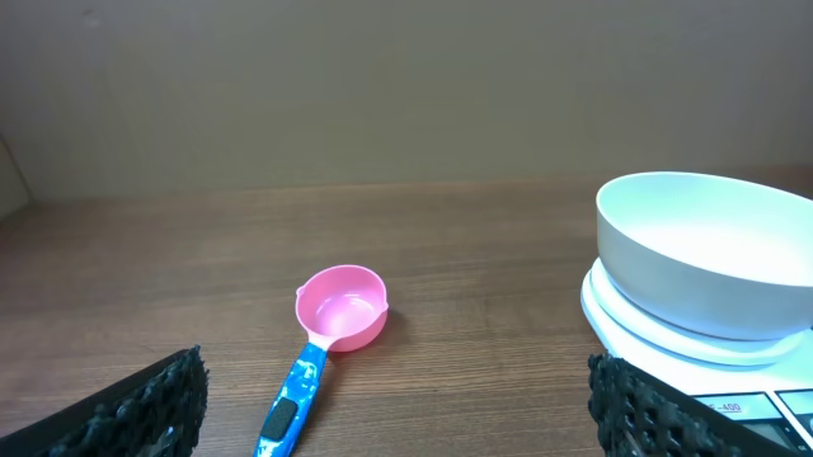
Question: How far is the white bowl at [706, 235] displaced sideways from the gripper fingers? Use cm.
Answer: Right 26 centimetres

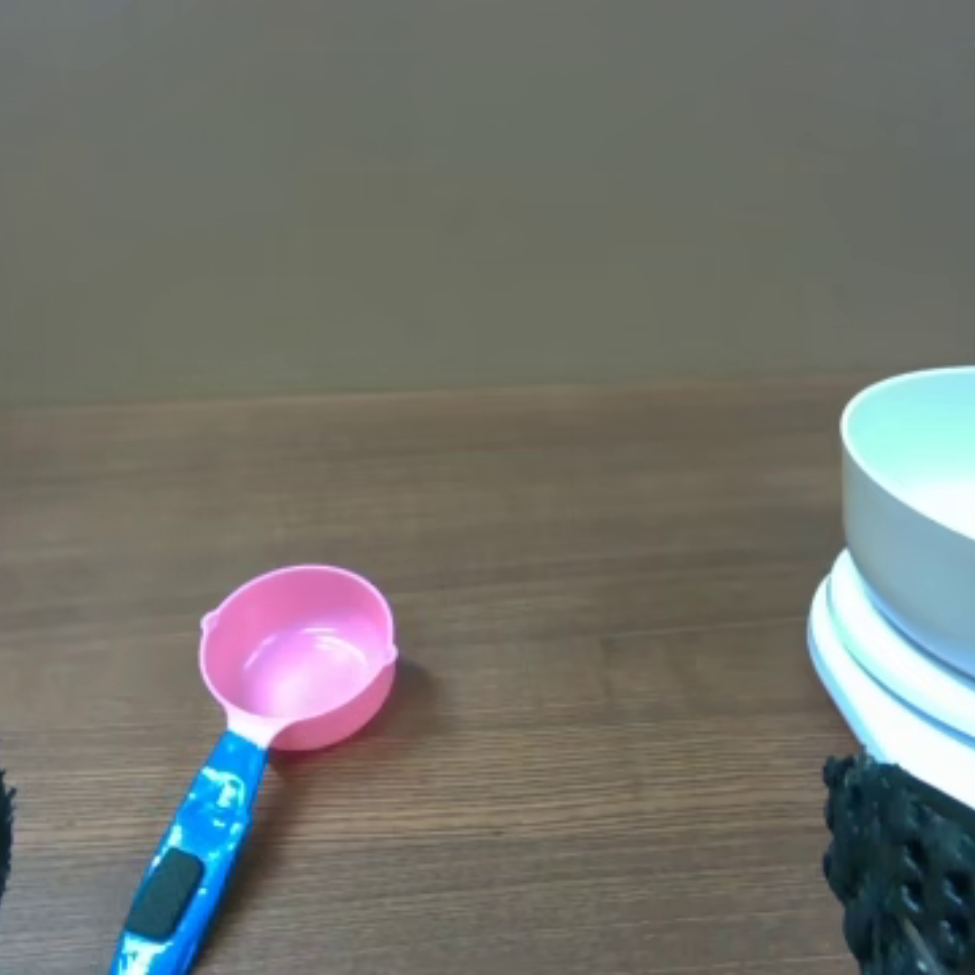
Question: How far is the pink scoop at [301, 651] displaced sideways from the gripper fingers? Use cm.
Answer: Left 5 centimetres

